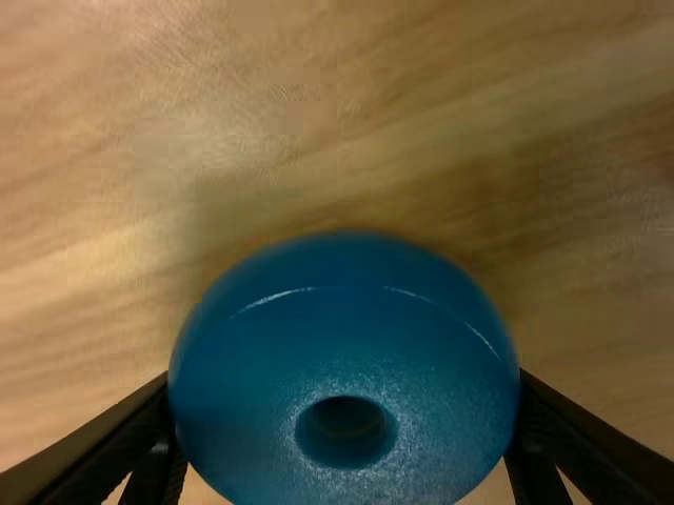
1. Between pixel x=634, y=43 and pixel x=39, y=347, what's closest to the camera? Use a full sentence.
Measured from the camera, the closer of pixel x=634, y=43 and pixel x=39, y=347 is pixel x=634, y=43.
2. What's the range from the camera to pixel x=191, y=431? Use a full sentence.
From the lens, pixel x=191, y=431 is about 75 millimetres away.
3. What distance is pixel x=167, y=256 from the camera at? Use a full sentence.
From the lens, pixel x=167, y=256 is about 91 millimetres away.
4. distance camera pixel x=198, y=422
Use a full sentence.
Along the camera's viewing axis, pixel x=198, y=422 is 75 millimetres out.
